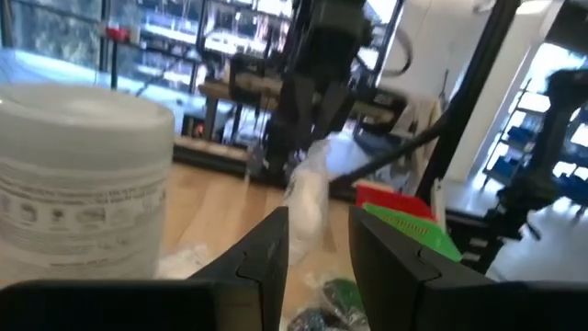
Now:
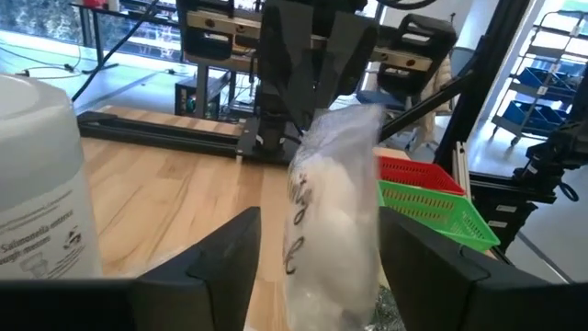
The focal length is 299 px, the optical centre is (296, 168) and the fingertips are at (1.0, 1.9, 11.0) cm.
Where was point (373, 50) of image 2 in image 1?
[352, 107]
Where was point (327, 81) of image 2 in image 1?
[321, 124]
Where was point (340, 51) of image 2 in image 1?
[330, 108]
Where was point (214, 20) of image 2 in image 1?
[252, 83]
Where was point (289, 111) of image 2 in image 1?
[294, 142]
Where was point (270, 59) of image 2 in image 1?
[285, 108]
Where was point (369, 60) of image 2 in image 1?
[350, 113]
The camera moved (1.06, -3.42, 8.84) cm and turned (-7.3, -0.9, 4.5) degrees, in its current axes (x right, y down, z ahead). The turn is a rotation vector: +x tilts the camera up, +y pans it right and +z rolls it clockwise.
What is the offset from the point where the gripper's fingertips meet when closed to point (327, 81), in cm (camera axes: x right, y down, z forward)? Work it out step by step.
Same point in image 1: (321, 124)
Lens distortion: small
Corrected for the turn = (321, 124) rotated by (7.3, 0.9, -4.5) degrees = (321, 82)
Parallax in x = 321 − 327 = -6 px, too small to triangulate
Estimated depth ≈ 17.3 cm
Right of the camera = (x − centre x) × depth / focal length = (327 − 296) × 17.3 / 299 = 1.8 cm
Down from the camera = (y − centre y) × depth / focal length = (81 − 168) × 17.3 / 299 = -5.0 cm
Offset = (right, down, depth) − fingertips = (1.8, -5.0, 17.3) − (1.0, 1.9, 11.0) = (0.8, -6.9, 6.3) cm
If I closed now, would that point be between the fingertips? no
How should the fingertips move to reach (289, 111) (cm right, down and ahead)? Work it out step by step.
Same point in image 1: (294, 142)
Lens distortion: small
Corrected for the turn = (294, 142) rotated by (7.3, 0.9, -4.5) degrees = (295, 103)
Parallax in y = 103 − 111 = -8 px, too small to triangulate
Estimated depth ≈ 17.4 cm
Right of the camera = (x − centre x) × depth / focal length = (289 − 296) × 17.4 / 299 = -0.4 cm
Down from the camera = (y − centre y) × depth / focal length = (111 − 168) × 17.4 / 299 = -3.3 cm
Offset = (right, down, depth) − fingertips = (-0.4, -3.3, 17.4) − (1.0, 1.9, 11.0) = (-1.4, -5.2, 6.4) cm
If I closed now, would that point be between the fingertips? no
